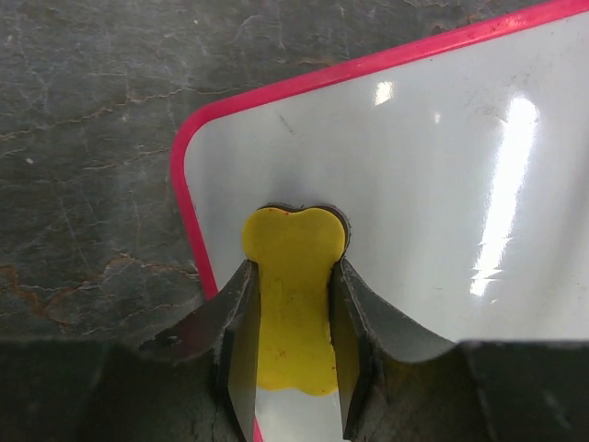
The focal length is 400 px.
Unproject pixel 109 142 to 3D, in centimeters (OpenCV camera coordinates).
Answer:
(-7.7, -3.3, 16.7)

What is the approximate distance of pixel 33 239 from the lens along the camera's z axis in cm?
15.7

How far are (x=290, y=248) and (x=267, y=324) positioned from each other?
1.24 inches

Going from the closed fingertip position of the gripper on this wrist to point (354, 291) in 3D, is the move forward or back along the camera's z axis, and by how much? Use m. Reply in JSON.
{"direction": "back", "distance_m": 0.042}

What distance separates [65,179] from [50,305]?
0.168ft

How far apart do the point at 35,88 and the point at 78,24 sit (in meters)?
0.031

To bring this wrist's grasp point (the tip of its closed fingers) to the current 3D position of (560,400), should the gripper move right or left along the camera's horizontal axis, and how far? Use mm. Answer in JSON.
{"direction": "right", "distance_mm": 20}

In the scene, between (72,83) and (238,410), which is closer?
(238,410)

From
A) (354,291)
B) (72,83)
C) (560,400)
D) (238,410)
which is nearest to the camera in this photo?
(560,400)

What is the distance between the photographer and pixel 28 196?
15.6cm

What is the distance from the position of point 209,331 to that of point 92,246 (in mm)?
110

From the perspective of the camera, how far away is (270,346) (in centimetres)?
15.0

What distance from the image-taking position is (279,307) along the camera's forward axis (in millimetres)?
144

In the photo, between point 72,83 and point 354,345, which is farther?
point 72,83

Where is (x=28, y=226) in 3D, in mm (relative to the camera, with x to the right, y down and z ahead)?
(-104, 2, 156)

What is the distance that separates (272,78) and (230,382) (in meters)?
0.165

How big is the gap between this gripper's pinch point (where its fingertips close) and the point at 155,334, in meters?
0.079

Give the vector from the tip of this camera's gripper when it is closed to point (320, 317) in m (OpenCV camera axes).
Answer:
(0.008, 0.017, -0.007)

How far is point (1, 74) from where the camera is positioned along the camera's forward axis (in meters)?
0.150

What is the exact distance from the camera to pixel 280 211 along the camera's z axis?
0.448 feet

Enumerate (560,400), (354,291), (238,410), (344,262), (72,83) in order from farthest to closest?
(72,83) > (344,262) > (354,291) > (238,410) > (560,400)

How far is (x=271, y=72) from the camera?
7.81 inches

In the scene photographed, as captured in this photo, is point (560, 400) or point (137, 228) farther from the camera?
point (137, 228)

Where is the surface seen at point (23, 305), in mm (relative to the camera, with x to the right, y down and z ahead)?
(-106, 33, 157)

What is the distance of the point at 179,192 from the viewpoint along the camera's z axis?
180 mm

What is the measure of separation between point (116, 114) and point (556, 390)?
17.7 centimetres

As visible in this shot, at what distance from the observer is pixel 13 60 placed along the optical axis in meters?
0.151
